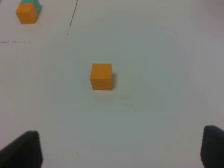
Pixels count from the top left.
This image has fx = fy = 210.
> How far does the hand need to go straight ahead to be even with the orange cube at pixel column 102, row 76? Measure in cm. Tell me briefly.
The orange cube at pixel column 102, row 76: 28.7 centimeters.
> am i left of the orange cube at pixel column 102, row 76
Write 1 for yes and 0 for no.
0
